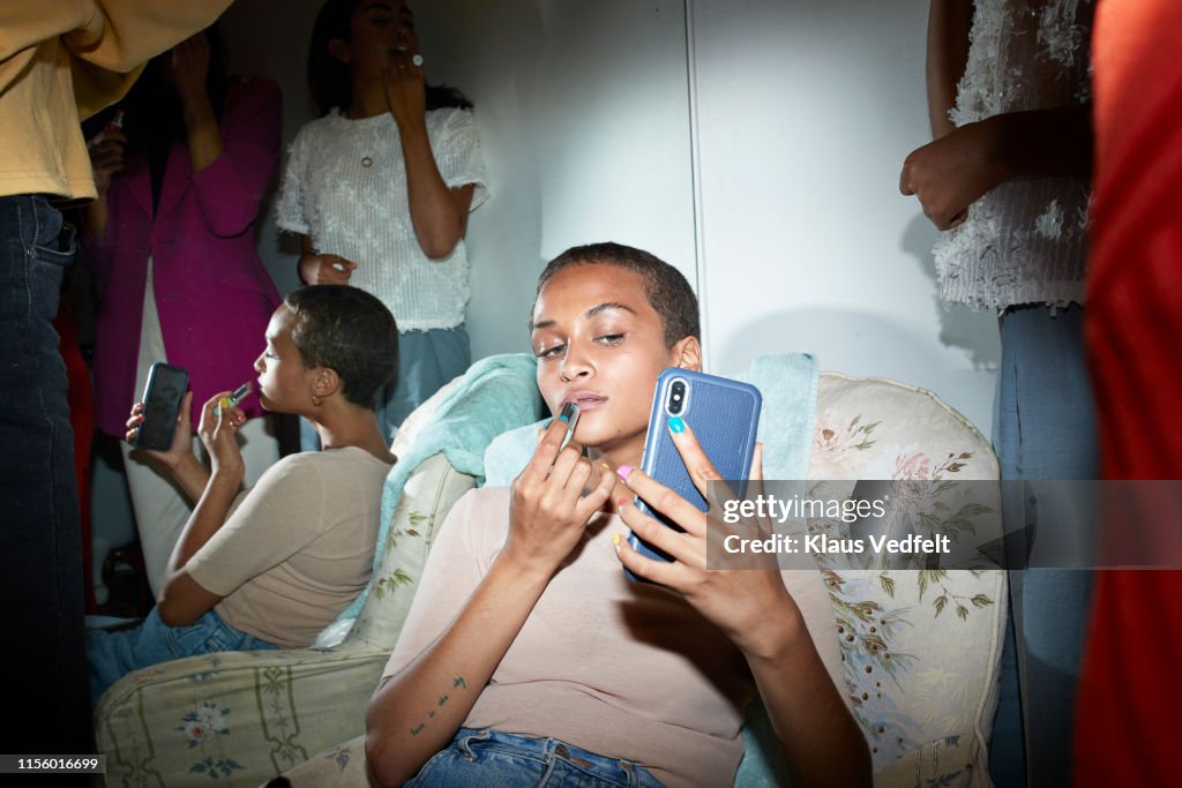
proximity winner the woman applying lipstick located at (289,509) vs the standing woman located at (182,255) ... woman applying lipstick
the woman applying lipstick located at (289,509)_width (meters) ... 0.459
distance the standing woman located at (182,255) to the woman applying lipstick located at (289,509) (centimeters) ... 61.4
